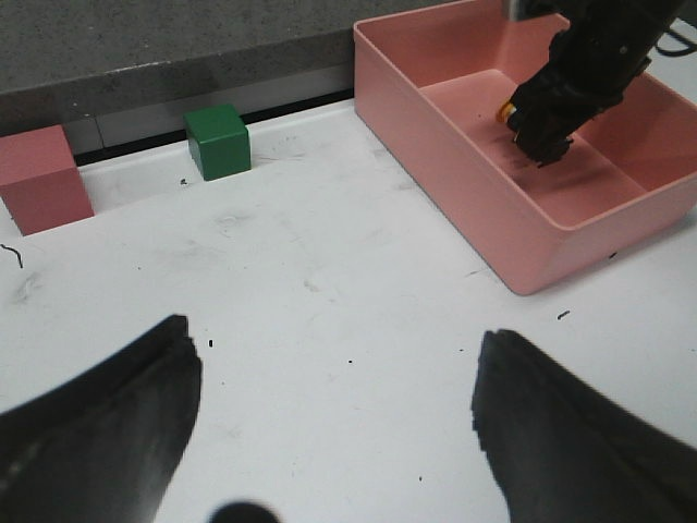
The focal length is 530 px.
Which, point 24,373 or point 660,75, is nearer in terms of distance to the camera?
point 24,373

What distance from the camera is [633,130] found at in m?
0.565

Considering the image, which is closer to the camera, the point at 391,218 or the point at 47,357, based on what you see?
the point at 47,357

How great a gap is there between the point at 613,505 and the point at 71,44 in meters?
0.552

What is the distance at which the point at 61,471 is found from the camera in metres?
0.067

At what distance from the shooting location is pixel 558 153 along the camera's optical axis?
1.674ft

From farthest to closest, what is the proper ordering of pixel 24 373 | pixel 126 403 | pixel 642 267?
pixel 642 267, pixel 24 373, pixel 126 403

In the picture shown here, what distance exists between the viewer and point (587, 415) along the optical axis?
0.253 feet

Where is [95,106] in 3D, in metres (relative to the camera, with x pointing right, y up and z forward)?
(-0.229, 0.118, 0.485)

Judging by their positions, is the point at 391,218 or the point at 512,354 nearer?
the point at 512,354

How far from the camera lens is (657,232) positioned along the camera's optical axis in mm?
525

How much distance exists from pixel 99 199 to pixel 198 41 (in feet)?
0.576

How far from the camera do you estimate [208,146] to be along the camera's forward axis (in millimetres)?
495

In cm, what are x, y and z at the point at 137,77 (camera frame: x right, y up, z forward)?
(-19.1, 14.4, 48.5)

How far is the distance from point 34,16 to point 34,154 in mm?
166

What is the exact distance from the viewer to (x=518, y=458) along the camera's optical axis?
0.093m

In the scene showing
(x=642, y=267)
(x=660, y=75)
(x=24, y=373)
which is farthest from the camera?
(x=660, y=75)

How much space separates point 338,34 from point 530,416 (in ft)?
1.714

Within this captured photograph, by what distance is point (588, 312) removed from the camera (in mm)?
458

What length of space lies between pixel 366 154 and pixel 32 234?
0.322 metres

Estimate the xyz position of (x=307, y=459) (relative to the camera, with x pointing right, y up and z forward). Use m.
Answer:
(-0.028, -0.148, 0.358)

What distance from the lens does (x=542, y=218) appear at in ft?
1.291

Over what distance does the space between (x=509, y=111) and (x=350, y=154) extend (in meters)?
0.166
